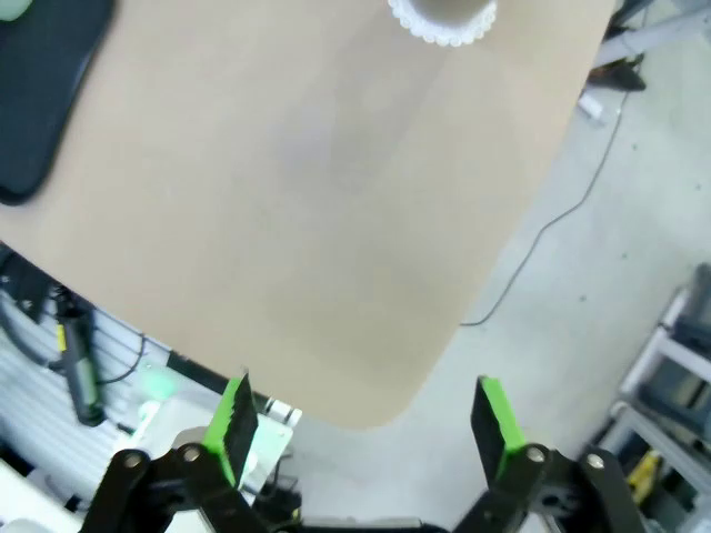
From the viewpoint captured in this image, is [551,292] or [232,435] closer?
[232,435]

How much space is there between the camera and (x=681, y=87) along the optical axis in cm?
108.1

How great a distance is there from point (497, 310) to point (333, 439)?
0.72 m

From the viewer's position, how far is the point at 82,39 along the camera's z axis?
270 mm

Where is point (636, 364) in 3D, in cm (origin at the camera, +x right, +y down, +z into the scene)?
(112.7, 35.0, 132.9)

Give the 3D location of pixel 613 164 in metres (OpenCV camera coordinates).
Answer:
(0.878, -0.389, 1.146)

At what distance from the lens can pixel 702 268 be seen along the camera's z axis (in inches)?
49.20

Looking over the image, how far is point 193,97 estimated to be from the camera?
0.991 feet

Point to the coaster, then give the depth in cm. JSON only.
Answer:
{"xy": [441, 17], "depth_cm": 29.0}

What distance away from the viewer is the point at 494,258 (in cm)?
34.9

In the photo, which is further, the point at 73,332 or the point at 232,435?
the point at 73,332

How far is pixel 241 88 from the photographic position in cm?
30.3

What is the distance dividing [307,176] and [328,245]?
2.43 inches

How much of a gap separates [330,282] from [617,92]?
1.34 m

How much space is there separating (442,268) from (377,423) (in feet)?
0.55

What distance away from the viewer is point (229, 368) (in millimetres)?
364

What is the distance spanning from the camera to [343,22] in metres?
0.29

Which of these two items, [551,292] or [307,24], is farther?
[551,292]
